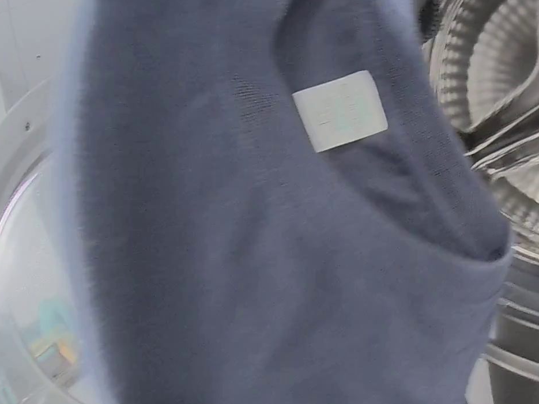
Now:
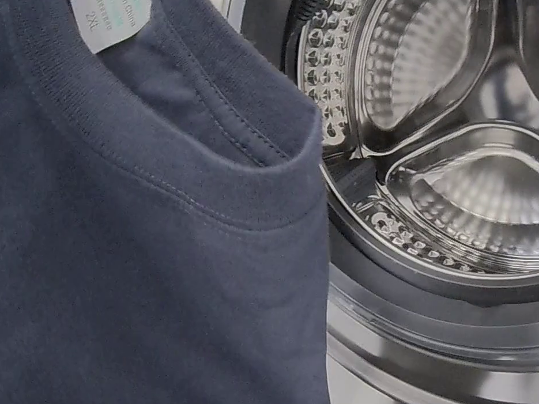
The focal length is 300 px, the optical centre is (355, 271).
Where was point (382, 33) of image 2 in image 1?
[452, 39]
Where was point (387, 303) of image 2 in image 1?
[509, 291]
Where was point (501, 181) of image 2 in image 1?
out of view
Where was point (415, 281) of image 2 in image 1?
[524, 272]
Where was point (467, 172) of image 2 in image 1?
out of view
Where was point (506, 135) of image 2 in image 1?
out of view
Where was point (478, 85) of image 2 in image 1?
out of view
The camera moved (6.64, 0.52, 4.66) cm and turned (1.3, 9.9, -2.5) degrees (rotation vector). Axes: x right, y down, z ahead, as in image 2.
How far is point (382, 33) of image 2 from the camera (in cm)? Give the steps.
In image 1: (452, 39)
Lens distortion: too large to triangulate
Depth by eye ≈ 39.2 cm
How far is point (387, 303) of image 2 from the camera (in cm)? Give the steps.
In image 1: (509, 291)
Lens distortion: too large to triangulate
Depth by eye ≈ 21.8 cm
